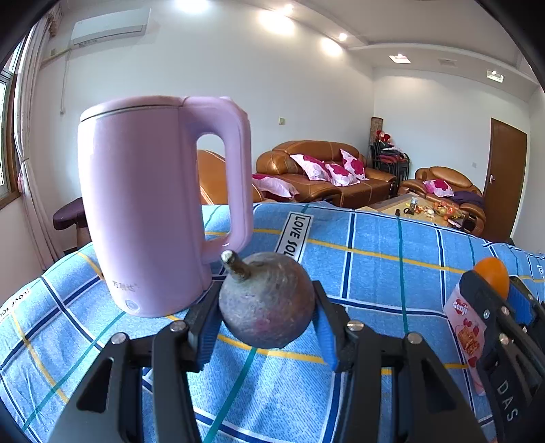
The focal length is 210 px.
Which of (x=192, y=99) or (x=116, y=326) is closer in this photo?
(x=192, y=99)

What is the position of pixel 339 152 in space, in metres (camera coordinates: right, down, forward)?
(1.065, -1.188, 2.766)

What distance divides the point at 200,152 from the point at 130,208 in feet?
3.533

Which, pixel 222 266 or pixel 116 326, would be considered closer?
pixel 116 326

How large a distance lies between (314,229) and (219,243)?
139mm

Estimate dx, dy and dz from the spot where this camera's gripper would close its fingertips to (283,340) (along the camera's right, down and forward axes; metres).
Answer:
(0.008, 0.013, -0.046)

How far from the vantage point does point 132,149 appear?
0.126 metres

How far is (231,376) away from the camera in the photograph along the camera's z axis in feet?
0.449

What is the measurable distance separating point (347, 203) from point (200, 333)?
2.203 m

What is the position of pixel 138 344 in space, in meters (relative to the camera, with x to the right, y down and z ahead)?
(-0.053, 0.046, 0.065)

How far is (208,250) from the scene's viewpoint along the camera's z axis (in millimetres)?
218

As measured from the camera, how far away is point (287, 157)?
2.217 m

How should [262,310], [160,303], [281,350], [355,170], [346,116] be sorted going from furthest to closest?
1. [346,116]
2. [355,170]
3. [160,303]
4. [281,350]
5. [262,310]

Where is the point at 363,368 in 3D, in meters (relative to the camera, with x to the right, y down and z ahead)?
(0.032, 0.045, 0.053)

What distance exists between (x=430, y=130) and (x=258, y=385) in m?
4.460

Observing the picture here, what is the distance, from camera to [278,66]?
2.010 m

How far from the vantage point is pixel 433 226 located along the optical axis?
266mm

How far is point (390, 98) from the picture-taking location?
9.951 feet

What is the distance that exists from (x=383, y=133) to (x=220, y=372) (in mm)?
4300

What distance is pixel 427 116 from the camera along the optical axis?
8.465 ft

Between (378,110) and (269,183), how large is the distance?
3.799 m

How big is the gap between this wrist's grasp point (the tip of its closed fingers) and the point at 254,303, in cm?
4.9

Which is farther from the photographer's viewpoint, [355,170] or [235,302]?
[355,170]

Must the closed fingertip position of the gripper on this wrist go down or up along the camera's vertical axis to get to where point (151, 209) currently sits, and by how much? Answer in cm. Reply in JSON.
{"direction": "up", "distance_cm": 5.5}

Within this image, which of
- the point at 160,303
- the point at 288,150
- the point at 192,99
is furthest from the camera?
the point at 288,150

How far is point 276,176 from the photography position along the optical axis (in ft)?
7.008

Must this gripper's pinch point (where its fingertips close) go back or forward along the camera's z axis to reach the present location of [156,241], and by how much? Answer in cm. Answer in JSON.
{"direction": "forward", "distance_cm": 3.7}
